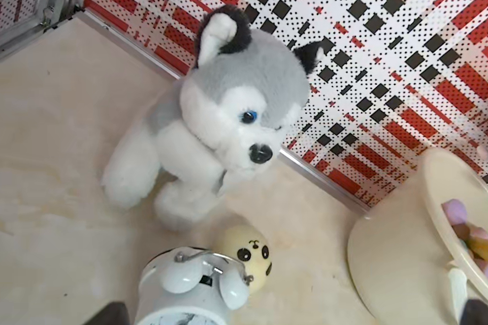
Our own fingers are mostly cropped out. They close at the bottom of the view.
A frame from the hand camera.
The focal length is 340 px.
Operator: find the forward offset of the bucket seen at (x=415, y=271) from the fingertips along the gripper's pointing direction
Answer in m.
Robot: Around 0.228 m.
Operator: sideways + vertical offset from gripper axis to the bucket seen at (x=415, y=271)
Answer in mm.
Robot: Right by 145 mm, down by 241 mm.
